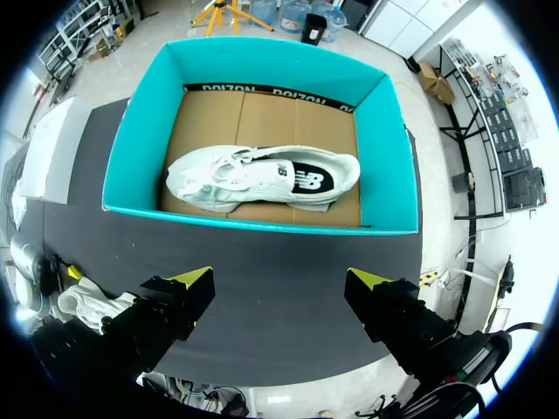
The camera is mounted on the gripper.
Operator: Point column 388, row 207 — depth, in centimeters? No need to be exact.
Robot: 27
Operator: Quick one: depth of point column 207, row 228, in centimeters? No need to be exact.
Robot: 31
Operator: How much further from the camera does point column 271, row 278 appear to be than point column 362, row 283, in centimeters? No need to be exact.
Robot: 23
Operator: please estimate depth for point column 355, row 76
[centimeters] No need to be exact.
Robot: 26
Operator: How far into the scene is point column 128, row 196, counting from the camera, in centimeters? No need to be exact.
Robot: 19
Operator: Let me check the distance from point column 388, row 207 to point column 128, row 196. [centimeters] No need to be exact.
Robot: 39
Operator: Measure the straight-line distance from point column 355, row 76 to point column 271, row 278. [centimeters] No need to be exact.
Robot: 41
